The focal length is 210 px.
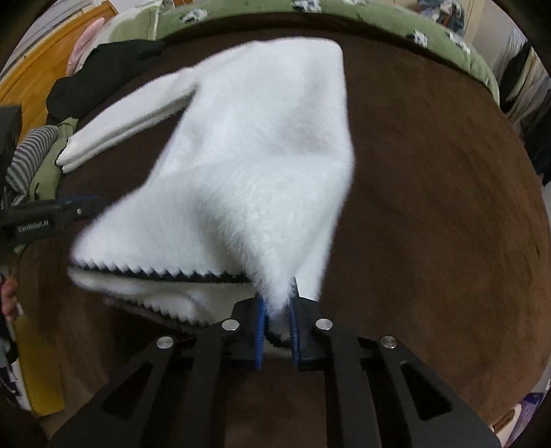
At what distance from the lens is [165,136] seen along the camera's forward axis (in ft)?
0.895

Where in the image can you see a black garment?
[103,76]

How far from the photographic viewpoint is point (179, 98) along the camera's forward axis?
11.27 inches

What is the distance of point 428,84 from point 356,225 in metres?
0.478

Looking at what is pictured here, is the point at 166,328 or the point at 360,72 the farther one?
the point at 360,72

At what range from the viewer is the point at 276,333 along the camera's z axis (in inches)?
4.32

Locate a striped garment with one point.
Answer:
(28, 159)

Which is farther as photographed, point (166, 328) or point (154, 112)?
point (154, 112)

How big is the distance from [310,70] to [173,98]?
240 mm

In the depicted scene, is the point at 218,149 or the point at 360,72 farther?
the point at 360,72

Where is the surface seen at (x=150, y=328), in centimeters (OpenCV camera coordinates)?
(-13.1, 10.3, 17.2)

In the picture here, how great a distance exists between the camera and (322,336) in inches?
2.84

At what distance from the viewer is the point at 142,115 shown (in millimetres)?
283

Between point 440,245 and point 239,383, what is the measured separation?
0.261 metres

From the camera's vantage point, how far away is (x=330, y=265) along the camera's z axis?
0.191 metres

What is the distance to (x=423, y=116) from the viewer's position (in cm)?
27.1

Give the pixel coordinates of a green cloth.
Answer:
(48,172)

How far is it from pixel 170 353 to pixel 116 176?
0.313 metres

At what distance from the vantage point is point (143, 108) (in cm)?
29.1

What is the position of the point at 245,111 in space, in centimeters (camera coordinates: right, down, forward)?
(-4.0, -15.1, 23.7)
